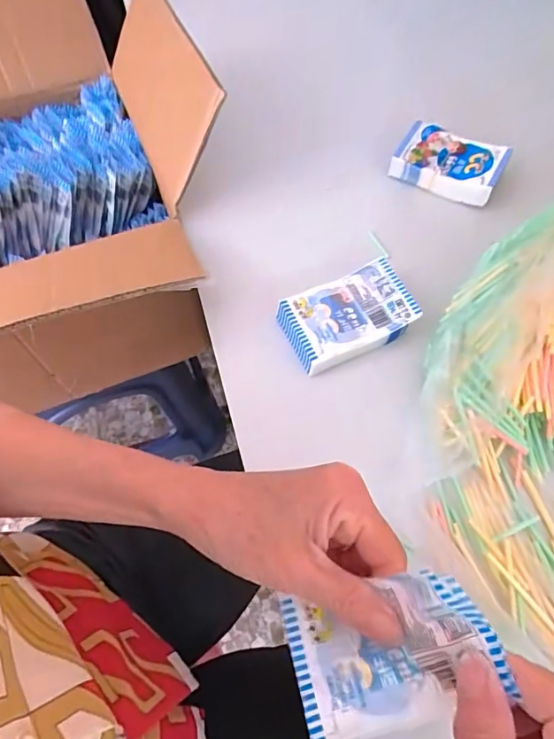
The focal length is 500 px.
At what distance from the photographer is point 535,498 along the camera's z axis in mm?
366

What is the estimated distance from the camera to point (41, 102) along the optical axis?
1.994 feet

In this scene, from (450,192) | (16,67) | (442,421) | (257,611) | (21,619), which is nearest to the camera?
(21,619)

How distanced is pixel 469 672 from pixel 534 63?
49.41 inches

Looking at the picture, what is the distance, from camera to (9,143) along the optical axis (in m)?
0.589

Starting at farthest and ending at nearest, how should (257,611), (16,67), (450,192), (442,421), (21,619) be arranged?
(257,611) → (16,67) → (450,192) → (442,421) → (21,619)

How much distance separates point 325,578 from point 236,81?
43.38 inches

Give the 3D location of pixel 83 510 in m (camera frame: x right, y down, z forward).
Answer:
(-0.107, 0.078, 0.277)

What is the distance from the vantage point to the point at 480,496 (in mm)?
370

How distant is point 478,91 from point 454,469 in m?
1.114

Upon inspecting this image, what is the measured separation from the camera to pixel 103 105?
0.591m

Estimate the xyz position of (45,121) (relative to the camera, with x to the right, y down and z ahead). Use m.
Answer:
(-0.279, -0.298, 0.602)

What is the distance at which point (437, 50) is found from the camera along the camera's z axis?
1.081 m

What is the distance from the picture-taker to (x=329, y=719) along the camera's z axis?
22.7 cm

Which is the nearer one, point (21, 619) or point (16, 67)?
point (21, 619)

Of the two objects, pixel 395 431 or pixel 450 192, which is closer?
pixel 395 431

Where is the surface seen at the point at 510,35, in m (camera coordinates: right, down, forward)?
(0.485, -0.693, 1.038)

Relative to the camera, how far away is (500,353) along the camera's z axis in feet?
1.260

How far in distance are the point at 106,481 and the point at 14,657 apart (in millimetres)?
85

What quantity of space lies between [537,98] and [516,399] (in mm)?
1049

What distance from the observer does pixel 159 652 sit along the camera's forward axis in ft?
1.263

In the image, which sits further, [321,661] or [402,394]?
[402,394]

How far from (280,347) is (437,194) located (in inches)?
9.51
